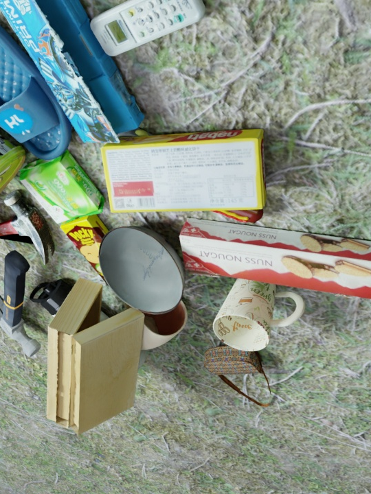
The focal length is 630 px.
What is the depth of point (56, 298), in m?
1.144
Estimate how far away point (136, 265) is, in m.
0.934
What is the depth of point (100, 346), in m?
0.991
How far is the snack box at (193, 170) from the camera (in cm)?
79.2
